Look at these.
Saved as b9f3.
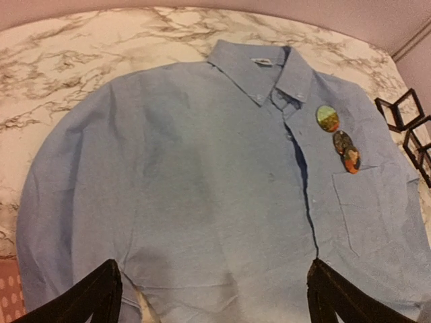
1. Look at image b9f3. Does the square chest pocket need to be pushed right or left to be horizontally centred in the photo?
left
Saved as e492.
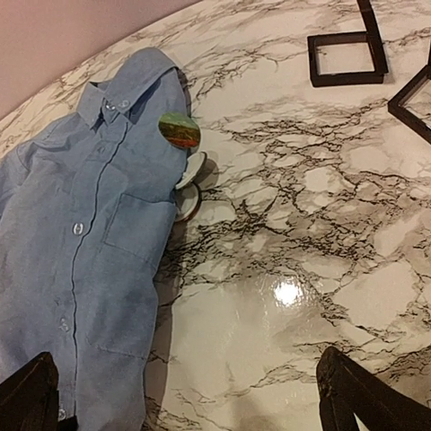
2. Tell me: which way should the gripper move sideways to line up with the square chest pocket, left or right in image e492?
left
